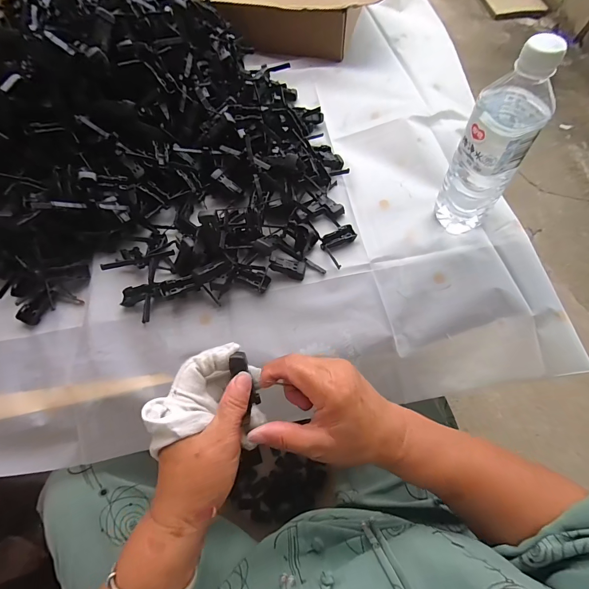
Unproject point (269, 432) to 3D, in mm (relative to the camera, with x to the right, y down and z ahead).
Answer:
(-18, 103, 246)

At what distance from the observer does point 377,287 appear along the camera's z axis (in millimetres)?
413

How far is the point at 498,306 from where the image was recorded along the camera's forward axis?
0.39 meters

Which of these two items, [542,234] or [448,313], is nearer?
[448,313]

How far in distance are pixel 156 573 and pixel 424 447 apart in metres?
0.21

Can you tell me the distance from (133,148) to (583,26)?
2.22 metres

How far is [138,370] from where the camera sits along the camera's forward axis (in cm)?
37.8

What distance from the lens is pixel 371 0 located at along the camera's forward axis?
1.860ft

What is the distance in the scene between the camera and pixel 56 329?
41.1 cm

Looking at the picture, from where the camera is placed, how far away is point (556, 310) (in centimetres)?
37.6

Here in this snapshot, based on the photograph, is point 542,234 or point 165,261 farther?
point 542,234

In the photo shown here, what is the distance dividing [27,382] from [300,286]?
0.33 meters

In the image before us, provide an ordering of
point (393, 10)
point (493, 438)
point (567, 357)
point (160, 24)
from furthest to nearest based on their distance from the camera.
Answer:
point (493, 438) > point (393, 10) > point (160, 24) > point (567, 357)

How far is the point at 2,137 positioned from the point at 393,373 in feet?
1.84

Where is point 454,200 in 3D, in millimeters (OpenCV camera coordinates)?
(211, -123, 440)

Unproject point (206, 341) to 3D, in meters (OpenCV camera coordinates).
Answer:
(-0.102, 0.055, 0.393)

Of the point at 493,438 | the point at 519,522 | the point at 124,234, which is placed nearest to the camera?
the point at 519,522

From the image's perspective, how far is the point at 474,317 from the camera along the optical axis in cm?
38.7

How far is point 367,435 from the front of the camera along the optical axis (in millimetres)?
249

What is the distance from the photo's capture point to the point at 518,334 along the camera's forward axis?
1.242 ft

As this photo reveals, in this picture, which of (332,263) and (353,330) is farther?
(332,263)

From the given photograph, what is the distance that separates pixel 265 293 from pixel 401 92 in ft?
1.34

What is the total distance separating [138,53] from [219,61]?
0.11 meters
